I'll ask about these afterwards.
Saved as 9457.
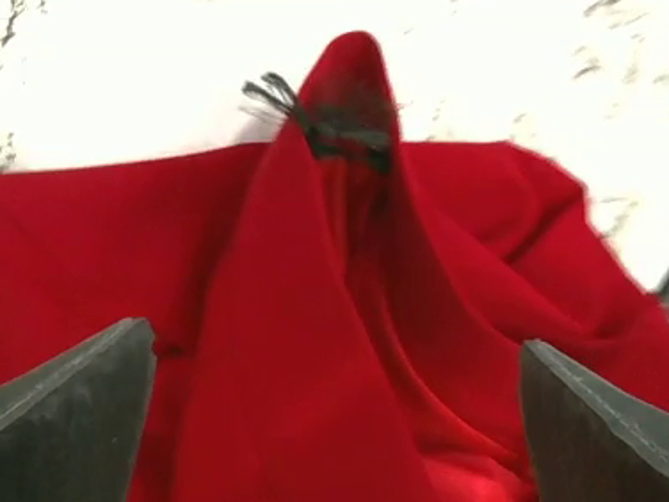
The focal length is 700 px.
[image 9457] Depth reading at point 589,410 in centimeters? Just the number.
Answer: 9.9
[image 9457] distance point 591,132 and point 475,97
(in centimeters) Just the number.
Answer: 7.5
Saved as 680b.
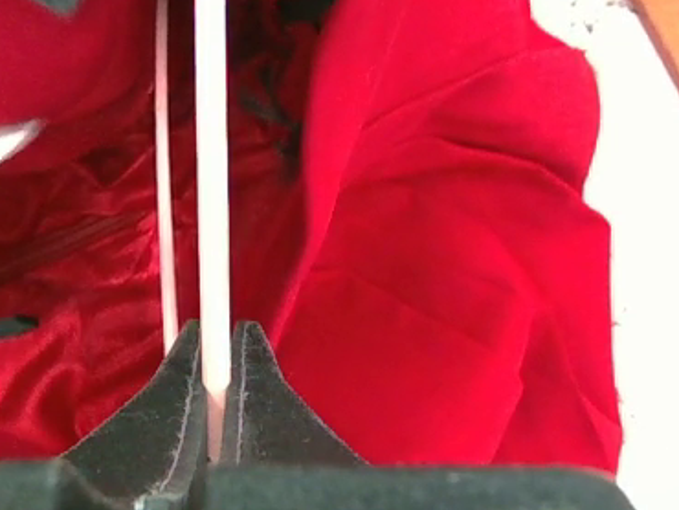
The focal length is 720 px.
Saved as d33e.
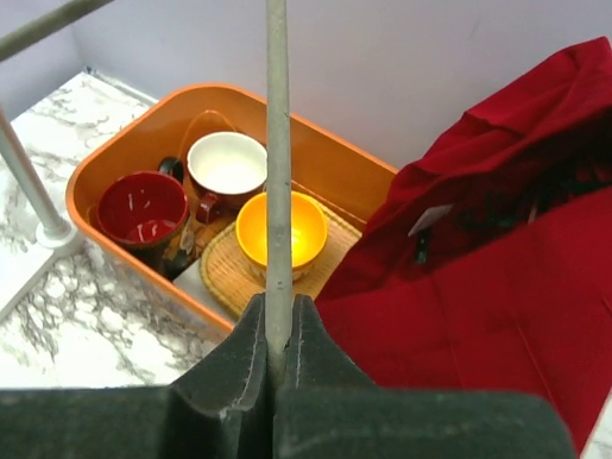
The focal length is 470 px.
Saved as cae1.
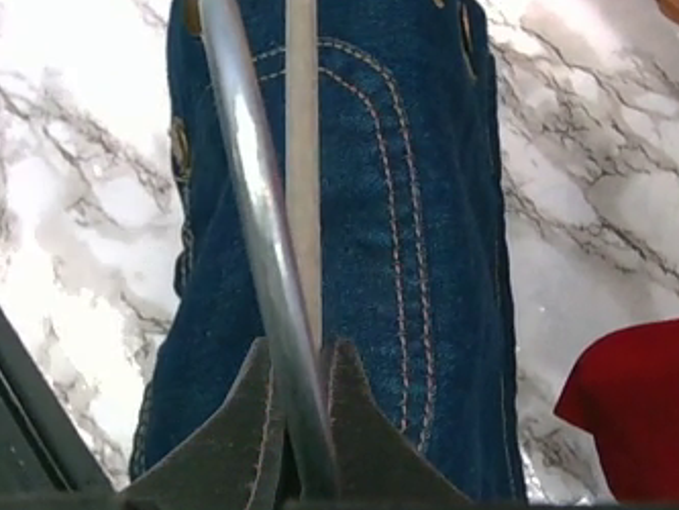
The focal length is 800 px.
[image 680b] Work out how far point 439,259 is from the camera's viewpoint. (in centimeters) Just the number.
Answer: 32.2
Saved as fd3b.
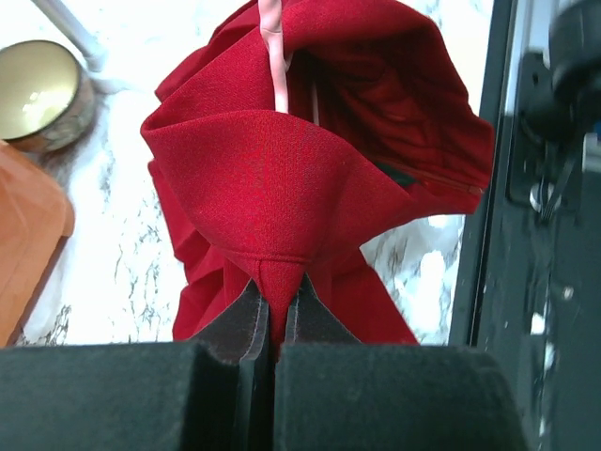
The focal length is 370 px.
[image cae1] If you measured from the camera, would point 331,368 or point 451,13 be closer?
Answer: point 331,368
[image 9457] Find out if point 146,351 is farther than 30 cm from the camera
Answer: no
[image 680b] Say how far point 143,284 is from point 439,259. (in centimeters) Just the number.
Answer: 12.9
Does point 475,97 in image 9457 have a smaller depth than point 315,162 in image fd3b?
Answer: no
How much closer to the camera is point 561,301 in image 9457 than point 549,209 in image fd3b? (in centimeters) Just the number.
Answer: 6.0
